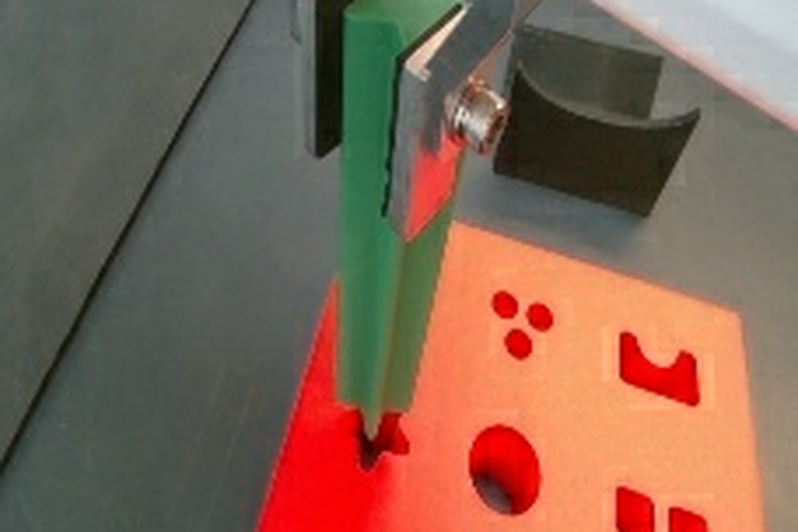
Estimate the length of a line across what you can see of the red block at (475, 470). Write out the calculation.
Actual span ≈ 23.7 cm
Endpoints: (278, 470), (754, 470)
Apparent span = 754 − 278 = 476 px
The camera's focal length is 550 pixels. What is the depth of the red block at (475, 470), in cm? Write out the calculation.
Depth = focal length × actual span ÷ apparent span = 550 × 23.7 ÷ 476 = 27.4 cm
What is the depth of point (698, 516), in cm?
26.1
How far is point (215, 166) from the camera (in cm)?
43.4
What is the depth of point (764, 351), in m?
0.358
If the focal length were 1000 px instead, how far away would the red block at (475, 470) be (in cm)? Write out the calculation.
Depth = focal length × actual span ÷ apparent span = 1000 × 23.7 ÷ 476 = 49.8 cm
